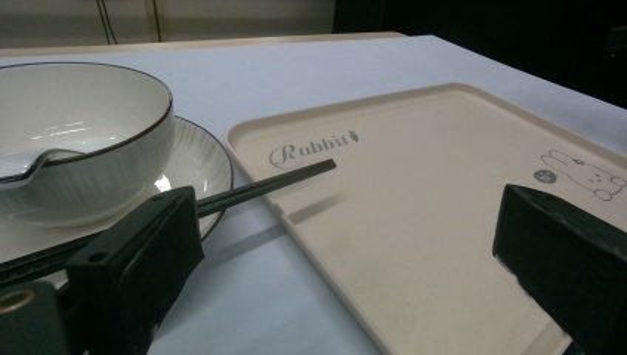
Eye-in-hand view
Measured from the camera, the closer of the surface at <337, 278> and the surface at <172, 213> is the surface at <172, 213>.
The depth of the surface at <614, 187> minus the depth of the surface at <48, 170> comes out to 188 mm.
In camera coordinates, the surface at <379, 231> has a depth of 225 mm.
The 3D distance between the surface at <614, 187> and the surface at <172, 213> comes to 409 mm.
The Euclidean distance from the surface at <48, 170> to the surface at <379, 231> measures 185 mm.
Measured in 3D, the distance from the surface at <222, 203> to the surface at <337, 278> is 80 mm.
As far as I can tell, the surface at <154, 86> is 200 mm from the camera.
